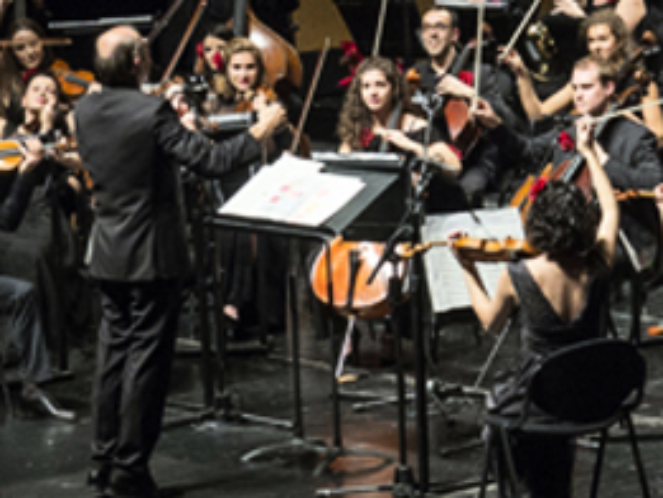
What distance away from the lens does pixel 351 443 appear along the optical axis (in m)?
13.2

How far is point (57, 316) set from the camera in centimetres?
1563

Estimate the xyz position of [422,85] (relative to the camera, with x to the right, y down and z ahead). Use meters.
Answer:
(0.40, -0.72, 16.52)

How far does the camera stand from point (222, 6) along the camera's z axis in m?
19.0

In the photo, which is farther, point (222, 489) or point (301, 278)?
point (301, 278)

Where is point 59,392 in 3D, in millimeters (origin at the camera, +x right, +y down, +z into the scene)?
(-1087, 574, 15082)

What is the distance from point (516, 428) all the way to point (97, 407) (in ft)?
6.80

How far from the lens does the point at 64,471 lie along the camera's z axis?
12.8 meters

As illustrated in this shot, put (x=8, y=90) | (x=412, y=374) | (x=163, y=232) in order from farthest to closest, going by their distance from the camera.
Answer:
(x=8, y=90), (x=412, y=374), (x=163, y=232)

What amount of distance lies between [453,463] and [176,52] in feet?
22.0

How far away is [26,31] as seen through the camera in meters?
17.9

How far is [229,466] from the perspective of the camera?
42.0 feet

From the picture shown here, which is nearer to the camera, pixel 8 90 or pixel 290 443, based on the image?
pixel 290 443

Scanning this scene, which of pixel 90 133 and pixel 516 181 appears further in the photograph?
pixel 516 181

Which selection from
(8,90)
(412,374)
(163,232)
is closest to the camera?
(163,232)

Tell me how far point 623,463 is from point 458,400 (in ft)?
5.96

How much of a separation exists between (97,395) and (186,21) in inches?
292

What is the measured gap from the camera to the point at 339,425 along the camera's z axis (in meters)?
12.8

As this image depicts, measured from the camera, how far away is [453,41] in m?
16.4

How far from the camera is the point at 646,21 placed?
18554mm

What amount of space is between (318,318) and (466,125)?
1.03 metres

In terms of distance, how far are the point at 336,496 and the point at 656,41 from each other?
21.3 feet

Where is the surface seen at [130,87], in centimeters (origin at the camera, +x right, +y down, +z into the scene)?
(-64, -52, 1208)
